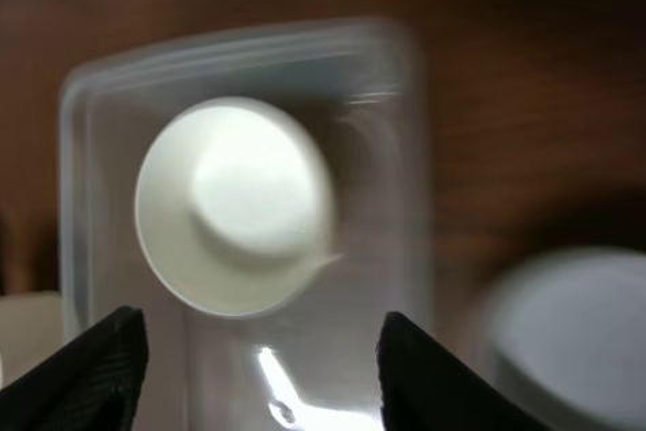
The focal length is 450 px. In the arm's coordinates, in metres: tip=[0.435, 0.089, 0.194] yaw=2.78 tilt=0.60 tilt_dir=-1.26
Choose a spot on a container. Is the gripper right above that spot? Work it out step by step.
Container: pixel (275, 370)
Where the gripper would land: (384, 246)
Gap right in the image: about -0.075 m
Gap up in the image: about -0.091 m
Image right, in the arm's axes = (cos(yaw), sin(yaw)) = (cos(2.78), sin(2.78)) = (-0.935, 0.354)
Image up, in the arm's axes = (-sin(yaw), cos(yaw)) = (-0.354, -0.935)
Move = gap right * image right + gap up * image up = -0.075 * (-0.935, 0.354) + (-0.091) * (-0.354, -0.935) = (0.102, 0.059) m
Goal = tip + move = (0.435, 0.089) + (0.102, 0.059) = (0.537, 0.148) m
Distance to move = sqrt(0.102^2 + 0.059^2) = 0.118 m
Lined up (within 0.02 m)? 0.118 >= 0.02, so no
